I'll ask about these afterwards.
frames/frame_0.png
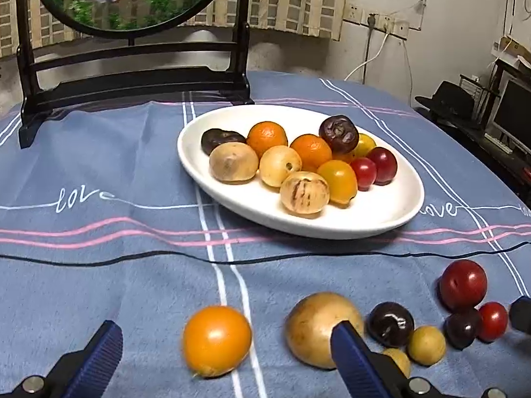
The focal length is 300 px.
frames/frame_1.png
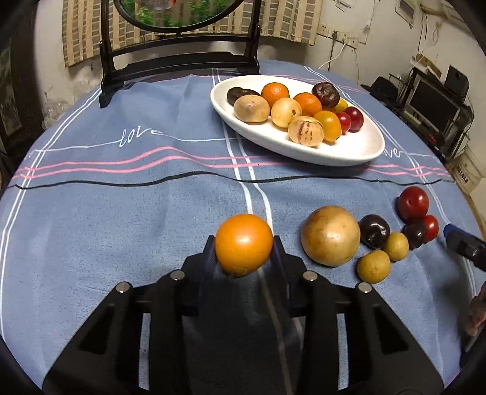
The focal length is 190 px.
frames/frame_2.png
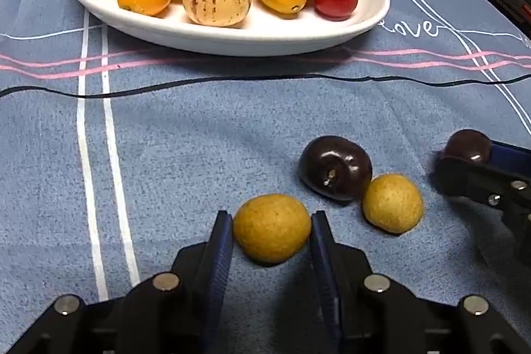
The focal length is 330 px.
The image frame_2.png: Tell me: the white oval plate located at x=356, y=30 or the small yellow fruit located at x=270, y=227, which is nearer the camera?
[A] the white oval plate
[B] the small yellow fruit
B
